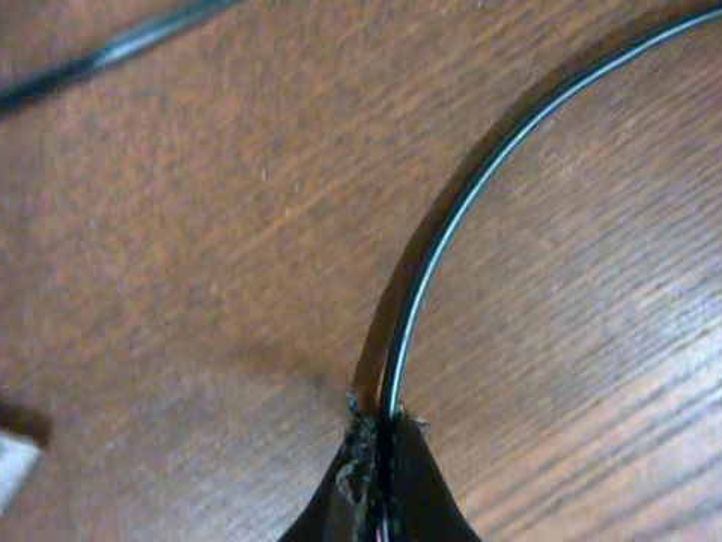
> What is the depth value of point (665, 60) (millimeters)? Answer in JSON.
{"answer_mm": 86}
> What is the depth value of point (215, 145) (millimeters)? Answer in JSON.
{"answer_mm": 93}
> What is the depth value of point (285, 226) (millimeters)? Answer in JSON.
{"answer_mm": 94}
> What is the depth value of point (370, 172) (millimeters)? Answer in JSON.
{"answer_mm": 92}
> What is the depth value of point (366, 127) (millimeters)? Answer in JSON.
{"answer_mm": 91}
> What is the depth value of point (352, 207) (millimeters)? Answer in JSON.
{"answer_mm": 93}
